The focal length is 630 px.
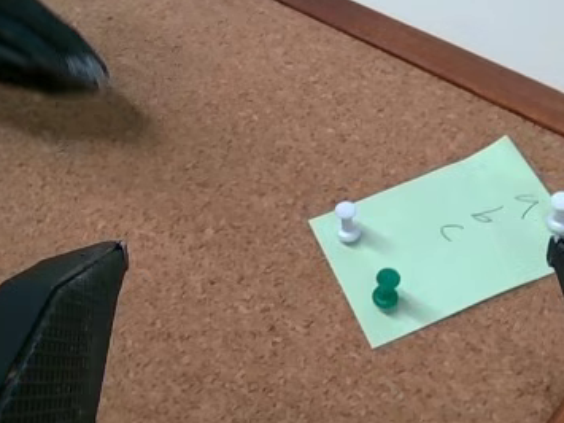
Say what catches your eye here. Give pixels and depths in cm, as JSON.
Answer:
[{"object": "green note", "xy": [450, 240], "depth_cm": 20.1}]

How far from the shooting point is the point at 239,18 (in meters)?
0.280

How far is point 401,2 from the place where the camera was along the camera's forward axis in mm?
301

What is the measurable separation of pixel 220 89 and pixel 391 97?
6.9 centimetres

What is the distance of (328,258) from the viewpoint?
0.660ft

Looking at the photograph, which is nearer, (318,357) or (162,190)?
(318,357)

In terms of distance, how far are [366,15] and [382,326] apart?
0.146 m

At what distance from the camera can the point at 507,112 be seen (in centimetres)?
23.1

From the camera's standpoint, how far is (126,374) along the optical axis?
0.603 ft

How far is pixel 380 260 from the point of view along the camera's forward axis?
199 millimetres

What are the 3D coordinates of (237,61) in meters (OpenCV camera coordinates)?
(-0.019, -0.063, 0.262)

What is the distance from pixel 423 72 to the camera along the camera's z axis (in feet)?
0.813

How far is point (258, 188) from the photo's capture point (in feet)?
0.724

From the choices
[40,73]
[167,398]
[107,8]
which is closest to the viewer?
[167,398]

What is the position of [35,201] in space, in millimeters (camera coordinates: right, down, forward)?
(-90, -4, 227)

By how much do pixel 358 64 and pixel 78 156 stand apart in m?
0.117

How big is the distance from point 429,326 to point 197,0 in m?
0.190

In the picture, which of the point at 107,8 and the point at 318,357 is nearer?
the point at 318,357
